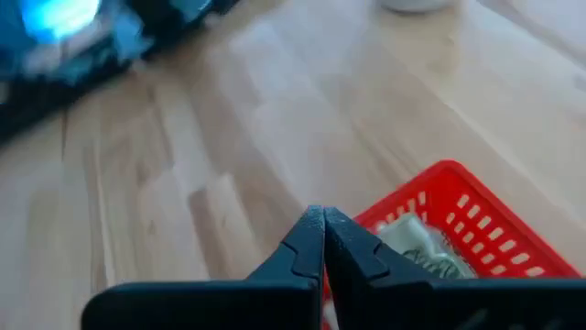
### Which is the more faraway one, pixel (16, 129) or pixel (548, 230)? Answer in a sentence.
Of pixel (16, 129) and pixel (548, 230), the camera is farther from pixel (16, 129).

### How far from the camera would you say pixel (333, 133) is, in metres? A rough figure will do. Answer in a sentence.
The camera sees pixel (333, 133) at a depth of 0.24 meters.

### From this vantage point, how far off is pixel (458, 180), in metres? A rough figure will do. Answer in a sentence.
Pixel (458, 180) lies at roughly 0.15 meters from the camera.

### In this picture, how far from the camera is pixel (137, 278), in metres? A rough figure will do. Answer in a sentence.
Along the camera's viewing axis, pixel (137, 278) is 0.24 meters out.

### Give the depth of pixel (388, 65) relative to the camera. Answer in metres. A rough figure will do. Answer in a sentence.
The estimated depth of pixel (388, 65) from the camera is 0.25 meters.

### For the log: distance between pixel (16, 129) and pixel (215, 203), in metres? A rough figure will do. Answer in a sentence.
The 3D distance between pixel (16, 129) and pixel (215, 203) comes to 0.35 meters.

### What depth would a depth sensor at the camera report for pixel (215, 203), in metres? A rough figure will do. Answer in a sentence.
Pixel (215, 203) is at a depth of 0.25 meters.

